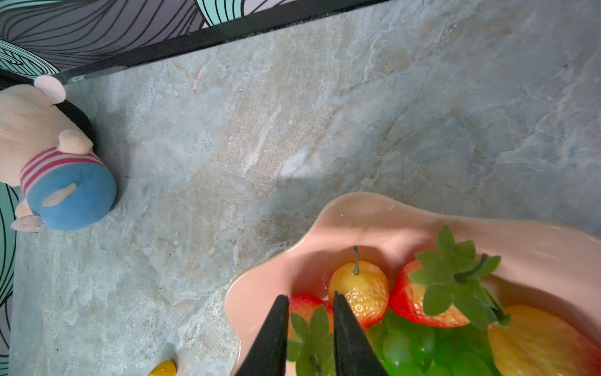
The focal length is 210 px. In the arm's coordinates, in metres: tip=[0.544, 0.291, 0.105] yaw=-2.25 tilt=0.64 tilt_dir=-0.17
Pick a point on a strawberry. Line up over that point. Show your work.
Strawberry: pixel (439, 295)
Where the gripper would land: (306, 306)
Offset right in the picture ≈ 0.058 m
Offset up in the picture ≈ 0.000 m
Picture right, in the arm's axes = (cos(yaw), sin(yaw)) = (cos(-2.25), sin(-2.25)) = (-0.628, -0.778)
Picture up, in the arm's axes = (-sin(yaw), cos(yaw)) = (0.778, -0.628)
Move = offset right × picture right + offset up × picture up = 0.058 × (-0.628, -0.778) + 0.000 × (0.778, -0.628) = (-0.036, -0.045) m
Target = tip + move = (0.544, 0.291) + (-0.036, -0.045) = (0.508, 0.246) m
Distance to move = √((-0.036)² + (-0.045)²) = 0.058 m
Lined up before the move (within 0.02 m)? 0.058 ≥ 0.02, so no
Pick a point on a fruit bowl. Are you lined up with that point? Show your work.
Fruit bowl: pixel (547, 276)
Where the gripper would land: (306, 306)
Offset right in the picture ≈ 0.105 m
Offset up in the picture ≈ 0.010 m
Picture right, in the arm's axes = (cos(yaw), sin(yaw)) = (cos(-2.25), sin(-2.25)) = (-0.628, -0.778)
Picture up, in the arm's axes = (-sin(yaw), cos(yaw)) = (0.778, -0.628)
Move = offset right × picture right + offset up × picture up = 0.105 × (-0.628, -0.778) + 0.010 × (0.778, -0.628) = (-0.058, -0.088) m
Target = tip + move = (0.544, 0.291) + (-0.058, -0.088) = (0.486, 0.203) m
Distance to move = √((-0.058)² + (-0.088)²) = 0.105 m
Lined up (within 0.02 m)? 0.105 ≥ 0.02, so no
